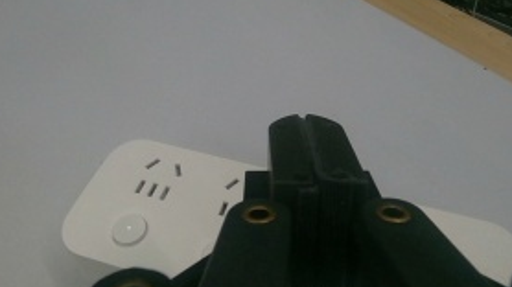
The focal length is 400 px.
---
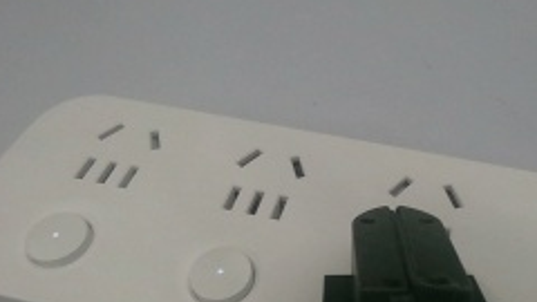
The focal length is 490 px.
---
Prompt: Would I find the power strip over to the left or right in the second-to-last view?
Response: left

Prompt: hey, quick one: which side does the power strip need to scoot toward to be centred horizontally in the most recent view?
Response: right

